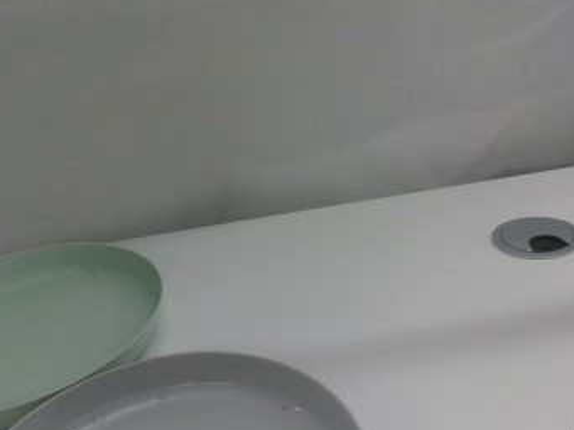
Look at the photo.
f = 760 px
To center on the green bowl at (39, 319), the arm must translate left.
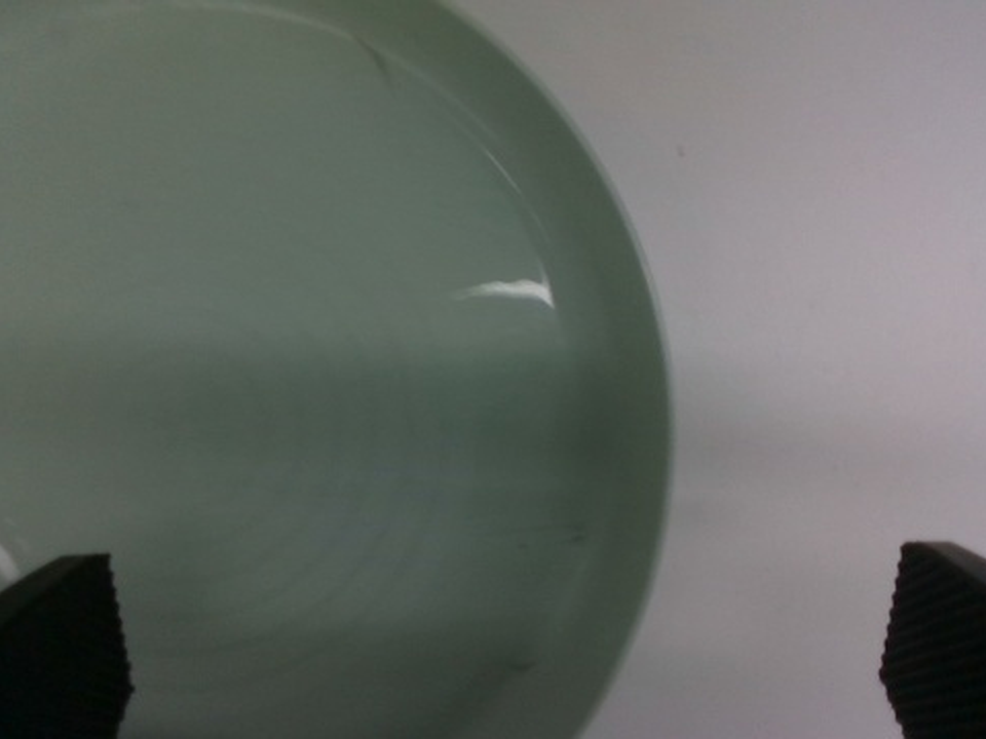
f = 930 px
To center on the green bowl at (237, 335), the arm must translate left.
